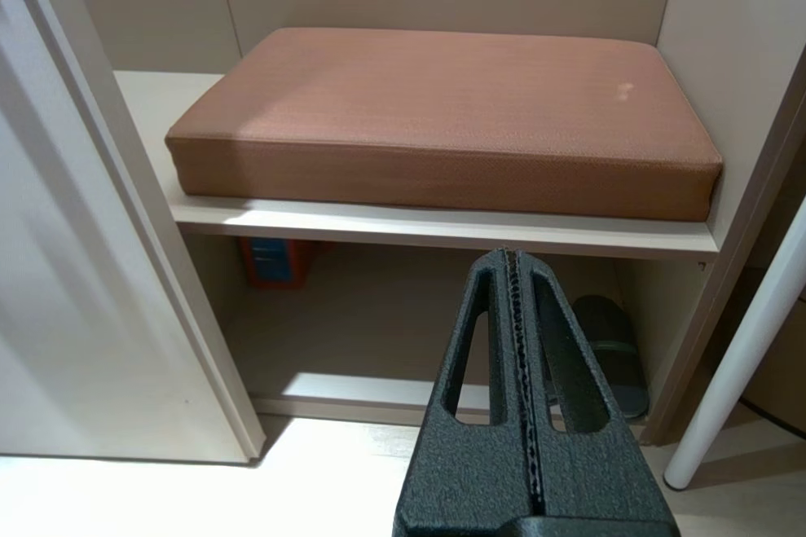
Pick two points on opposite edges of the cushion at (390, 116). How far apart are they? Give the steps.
Physical size: about 65.8 cm
Endpoints: (192, 106), (708, 133)
Size in pixels = sqrt((708 - 192)^2 + (133 - 106)^2) = 517 px
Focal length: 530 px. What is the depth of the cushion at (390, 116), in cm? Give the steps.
Depth = focal length * physical size / size in pixels = 530 * 65.8 / 517 = 67.5 cm
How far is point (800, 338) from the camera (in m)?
0.829
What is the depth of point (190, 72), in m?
1.002
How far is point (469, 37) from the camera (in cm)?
90.0
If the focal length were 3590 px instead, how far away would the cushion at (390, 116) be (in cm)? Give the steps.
Depth = focal length * physical size / size in pixels = 3590 * 65.8 / 517 = 456.9 cm
